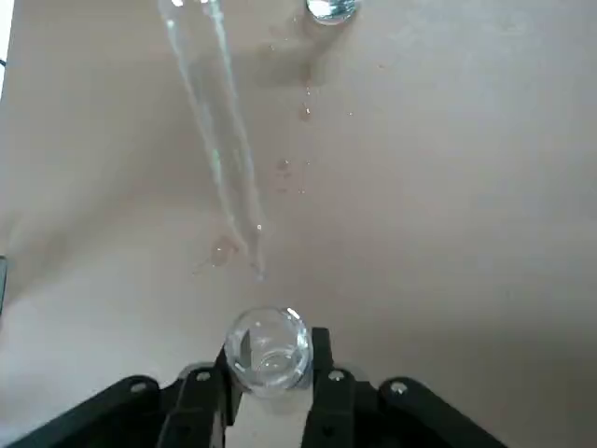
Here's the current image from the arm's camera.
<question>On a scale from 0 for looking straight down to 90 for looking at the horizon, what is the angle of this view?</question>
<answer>13°</answer>
